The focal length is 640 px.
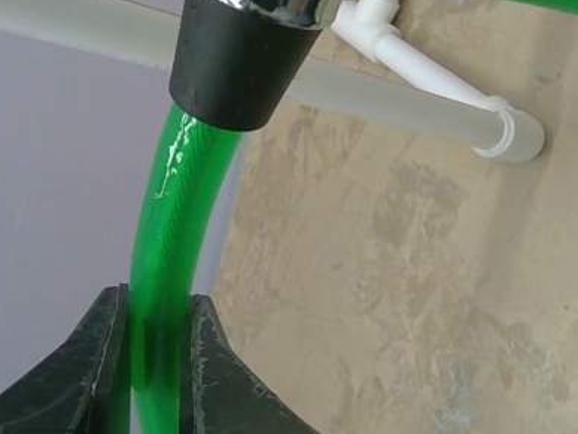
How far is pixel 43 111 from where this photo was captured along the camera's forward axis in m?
0.62

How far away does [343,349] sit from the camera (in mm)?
597

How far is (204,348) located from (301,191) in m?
0.56

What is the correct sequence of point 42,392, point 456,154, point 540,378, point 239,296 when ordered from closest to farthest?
1. point 42,392
2. point 540,378
3. point 456,154
4. point 239,296

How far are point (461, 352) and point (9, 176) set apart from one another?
1.480 feet

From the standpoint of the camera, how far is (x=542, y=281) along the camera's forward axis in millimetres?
461

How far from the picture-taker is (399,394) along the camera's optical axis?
544mm

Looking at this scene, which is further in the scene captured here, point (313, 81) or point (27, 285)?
point (27, 285)

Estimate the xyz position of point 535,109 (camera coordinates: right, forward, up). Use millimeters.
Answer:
(170, 474, 75)

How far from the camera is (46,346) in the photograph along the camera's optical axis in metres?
0.70

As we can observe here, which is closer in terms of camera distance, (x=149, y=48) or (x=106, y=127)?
(x=149, y=48)

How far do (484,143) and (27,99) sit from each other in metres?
0.43

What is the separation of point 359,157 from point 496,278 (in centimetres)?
17.2

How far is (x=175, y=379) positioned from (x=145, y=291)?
31 millimetres

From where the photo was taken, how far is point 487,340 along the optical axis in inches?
19.24

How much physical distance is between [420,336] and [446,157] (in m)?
0.14

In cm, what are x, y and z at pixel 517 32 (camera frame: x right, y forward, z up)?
(16.4, 48.9, 13.5)

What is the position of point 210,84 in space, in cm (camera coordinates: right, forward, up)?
(-1.2, 9.3, 1.9)

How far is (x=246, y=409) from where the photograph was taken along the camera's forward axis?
0.265 ft

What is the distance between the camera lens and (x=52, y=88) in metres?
0.62

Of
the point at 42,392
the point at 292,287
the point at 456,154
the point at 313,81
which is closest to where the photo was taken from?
the point at 42,392

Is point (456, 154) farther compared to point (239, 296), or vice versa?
point (239, 296)

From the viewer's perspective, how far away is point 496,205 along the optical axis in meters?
0.49
